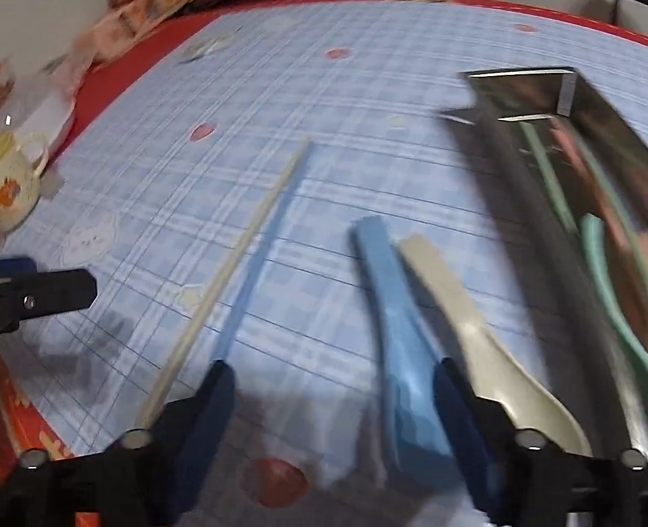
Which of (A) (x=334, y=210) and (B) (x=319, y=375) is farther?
(A) (x=334, y=210)

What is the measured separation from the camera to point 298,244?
8.70 inches

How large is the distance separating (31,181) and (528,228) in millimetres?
471

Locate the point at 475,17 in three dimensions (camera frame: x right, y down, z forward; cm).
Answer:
(18.1, -29.8, 36.3)

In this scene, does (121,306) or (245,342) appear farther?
(121,306)

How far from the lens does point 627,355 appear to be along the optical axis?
4.72 inches

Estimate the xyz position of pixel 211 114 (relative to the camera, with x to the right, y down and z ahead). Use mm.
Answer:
(-110, -145, 338)

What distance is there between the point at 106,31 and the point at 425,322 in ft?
2.586

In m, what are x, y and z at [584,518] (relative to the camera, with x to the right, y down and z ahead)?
(0.109, 0.108, 0.105)

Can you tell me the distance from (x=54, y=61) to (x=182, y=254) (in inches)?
24.70

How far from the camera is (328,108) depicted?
0.296m

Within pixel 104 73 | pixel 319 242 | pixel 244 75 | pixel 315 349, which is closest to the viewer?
pixel 315 349

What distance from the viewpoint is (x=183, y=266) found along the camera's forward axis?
0.761 feet

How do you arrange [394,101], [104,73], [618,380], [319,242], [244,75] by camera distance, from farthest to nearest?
[104,73]
[244,75]
[394,101]
[319,242]
[618,380]

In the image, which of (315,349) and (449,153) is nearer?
(315,349)

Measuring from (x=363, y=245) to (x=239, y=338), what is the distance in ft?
0.263

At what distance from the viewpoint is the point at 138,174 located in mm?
310

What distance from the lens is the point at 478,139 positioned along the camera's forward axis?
9.40 inches

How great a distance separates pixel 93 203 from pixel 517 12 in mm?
535

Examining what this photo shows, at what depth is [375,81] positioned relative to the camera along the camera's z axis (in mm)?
307

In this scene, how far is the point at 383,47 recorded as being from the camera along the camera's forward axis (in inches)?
13.58

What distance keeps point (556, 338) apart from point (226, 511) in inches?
6.88

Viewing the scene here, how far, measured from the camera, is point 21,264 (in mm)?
198
